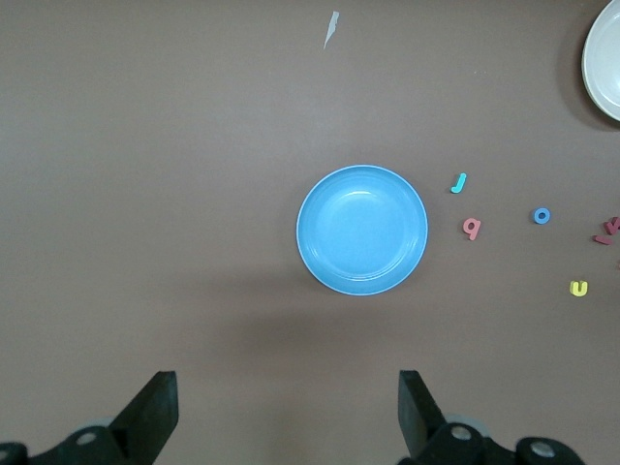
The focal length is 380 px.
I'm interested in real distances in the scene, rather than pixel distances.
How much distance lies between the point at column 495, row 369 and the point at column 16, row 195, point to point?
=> Around 32.1 in.
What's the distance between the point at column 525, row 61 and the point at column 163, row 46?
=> Around 21.2 in.
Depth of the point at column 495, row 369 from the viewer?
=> Around 24.5 in.
